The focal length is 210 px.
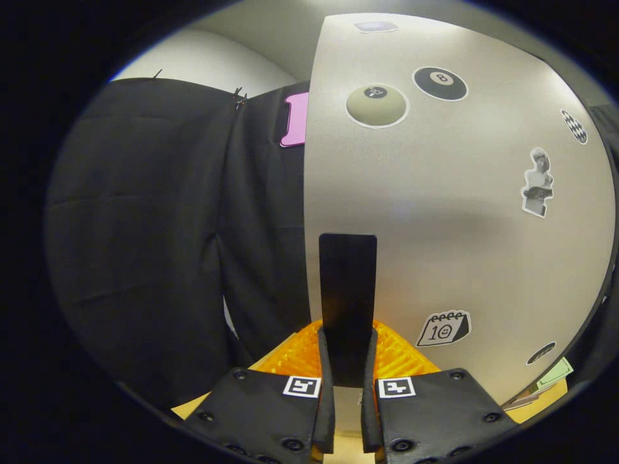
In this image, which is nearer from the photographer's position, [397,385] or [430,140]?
[397,385]

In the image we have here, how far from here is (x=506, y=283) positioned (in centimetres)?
9.9

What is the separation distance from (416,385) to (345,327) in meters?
0.059

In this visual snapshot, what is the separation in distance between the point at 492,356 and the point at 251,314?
1.043 meters

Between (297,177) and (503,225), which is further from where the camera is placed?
(297,177)

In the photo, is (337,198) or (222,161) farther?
(222,161)

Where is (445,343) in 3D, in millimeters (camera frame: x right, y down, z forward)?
(114, 114, 127)

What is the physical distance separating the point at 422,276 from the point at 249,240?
2.867ft

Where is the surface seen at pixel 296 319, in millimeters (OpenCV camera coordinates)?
(-76, 472, 909)

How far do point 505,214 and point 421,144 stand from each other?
0.086m

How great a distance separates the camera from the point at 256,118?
91.7 centimetres

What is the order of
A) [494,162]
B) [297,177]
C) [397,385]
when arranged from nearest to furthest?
[397,385] < [494,162] < [297,177]

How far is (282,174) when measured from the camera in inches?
34.46

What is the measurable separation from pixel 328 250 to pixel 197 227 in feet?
3.246

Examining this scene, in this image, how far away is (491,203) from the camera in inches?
3.94

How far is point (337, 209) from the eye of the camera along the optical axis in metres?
0.148

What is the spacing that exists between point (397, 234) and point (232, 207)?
3.079ft

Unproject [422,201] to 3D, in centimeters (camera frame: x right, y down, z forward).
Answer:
(7.6, -2.4, 12.3)

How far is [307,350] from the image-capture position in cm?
9.2

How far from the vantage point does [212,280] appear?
92.9 centimetres

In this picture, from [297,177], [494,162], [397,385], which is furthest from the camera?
[297,177]

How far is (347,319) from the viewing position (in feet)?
0.341

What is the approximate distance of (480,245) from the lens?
0.353 feet
